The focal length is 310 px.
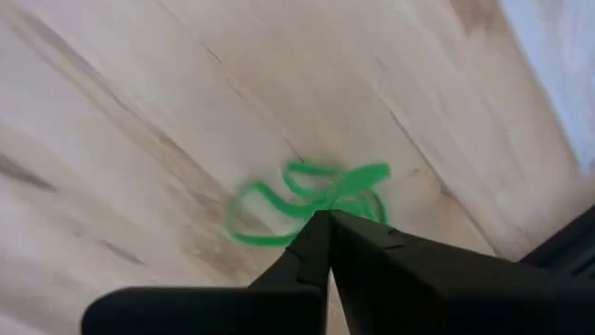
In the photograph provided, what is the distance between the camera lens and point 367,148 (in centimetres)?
16.0

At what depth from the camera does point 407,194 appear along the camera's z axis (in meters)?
0.172

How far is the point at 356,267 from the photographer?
75 millimetres

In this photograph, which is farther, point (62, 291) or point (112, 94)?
point (62, 291)

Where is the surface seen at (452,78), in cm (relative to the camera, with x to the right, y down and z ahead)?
(7.8, -4.4, 15.4)

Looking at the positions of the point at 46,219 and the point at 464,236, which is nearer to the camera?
the point at 46,219

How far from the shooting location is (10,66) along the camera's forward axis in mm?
127

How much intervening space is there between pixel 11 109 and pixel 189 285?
0.392 ft

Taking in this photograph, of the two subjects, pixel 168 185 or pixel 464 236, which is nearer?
pixel 168 185

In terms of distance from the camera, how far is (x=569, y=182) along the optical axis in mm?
185

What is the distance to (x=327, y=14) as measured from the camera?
13.7cm

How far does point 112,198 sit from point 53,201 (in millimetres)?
27

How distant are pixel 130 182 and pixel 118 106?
3.6 centimetres

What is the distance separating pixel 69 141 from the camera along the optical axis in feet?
0.456

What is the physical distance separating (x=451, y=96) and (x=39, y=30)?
0.187m

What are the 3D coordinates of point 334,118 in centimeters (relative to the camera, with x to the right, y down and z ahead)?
(1.8, -2.4, 15.3)

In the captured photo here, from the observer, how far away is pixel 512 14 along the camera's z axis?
0.487 feet
